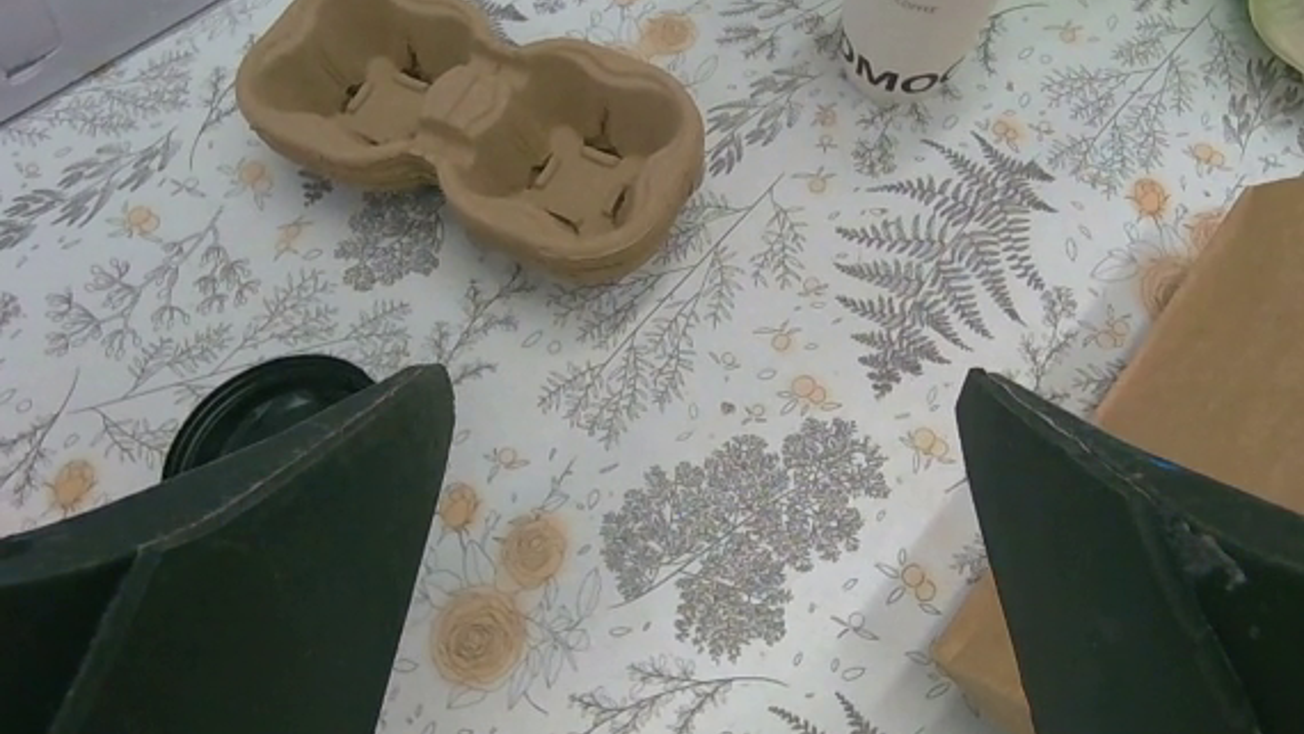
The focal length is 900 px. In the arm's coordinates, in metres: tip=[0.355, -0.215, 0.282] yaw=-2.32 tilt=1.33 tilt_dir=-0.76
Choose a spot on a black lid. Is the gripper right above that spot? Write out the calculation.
Black lid: pixel (277, 394)
Where the gripper would land: (690, 592)
Error right in the picture ≈ -0.178 m
Error up in the picture ≈ 0.074 m
Picture right, in the arm's axes = (cos(yaw), sin(yaw)) = (cos(-2.32), sin(-2.32)) = (-0.681, -0.732)
Picture up, in the arm's axes = (-sin(yaw), cos(yaw)) = (0.732, -0.681)
Move = error right × picture right + error up × picture up = -0.178 × (-0.681, -0.732) + 0.074 × (0.732, -0.681) = (0.175, 0.080) m
Goal = tip + move = (0.355, -0.215) + (0.175, 0.080) = (0.530, -0.135) m
Length of the move = √(0.175² + 0.080²) = 0.192 m
Lined up (within 0.02 m)? 0.192 ≥ 0.02, so no
